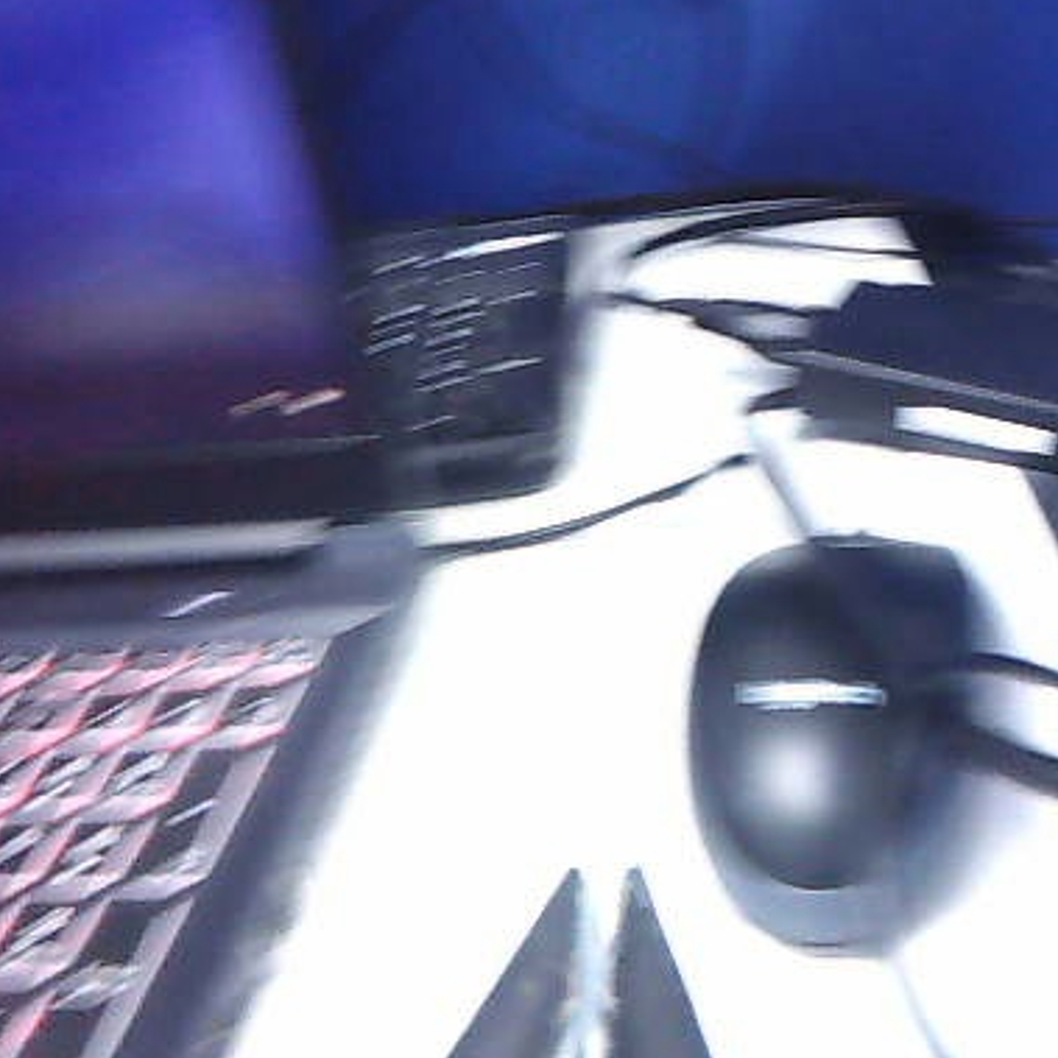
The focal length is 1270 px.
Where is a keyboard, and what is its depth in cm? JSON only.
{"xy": [23, 813], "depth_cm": 24.6}
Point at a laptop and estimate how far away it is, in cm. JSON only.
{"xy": [110, 576], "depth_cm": 31.7}
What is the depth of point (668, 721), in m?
0.27
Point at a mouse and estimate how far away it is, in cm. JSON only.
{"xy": [824, 783], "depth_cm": 22.2}
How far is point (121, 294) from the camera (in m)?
0.29
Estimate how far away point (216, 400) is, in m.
0.30
